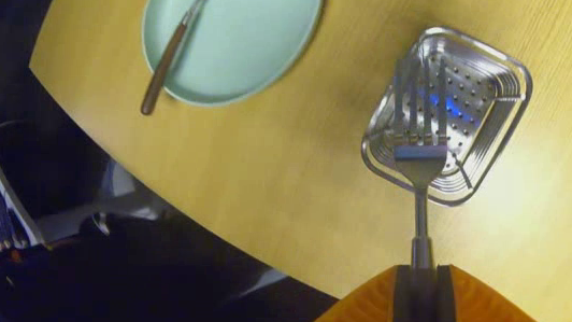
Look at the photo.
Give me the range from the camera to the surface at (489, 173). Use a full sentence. The distance from the camera to the surface at (489, 173) is 26 centimeters.
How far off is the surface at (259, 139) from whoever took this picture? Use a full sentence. From where the picture was taken, the surface at (259, 139) is about 34 centimeters away.
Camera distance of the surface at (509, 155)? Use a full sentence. The surface at (509, 155) appears at a camera distance of 25 centimeters.
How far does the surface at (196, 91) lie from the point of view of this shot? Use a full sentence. The surface at (196, 91) lies at roughly 36 centimeters from the camera.
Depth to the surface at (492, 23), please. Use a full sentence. Along the camera's viewing axis, the surface at (492, 23) is 23 centimeters out.
